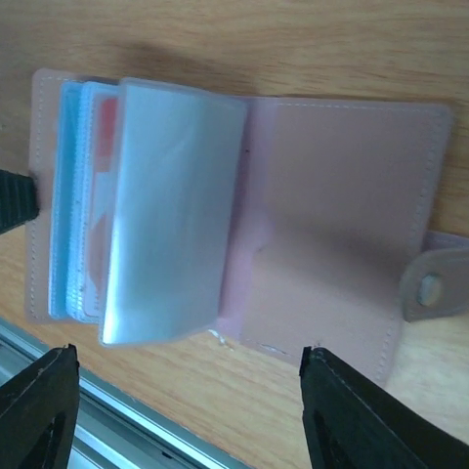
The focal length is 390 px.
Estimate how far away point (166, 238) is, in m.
0.138
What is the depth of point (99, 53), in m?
0.193
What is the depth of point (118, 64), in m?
0.189
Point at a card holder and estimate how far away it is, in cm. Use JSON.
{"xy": [297, 244], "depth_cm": 15.6}
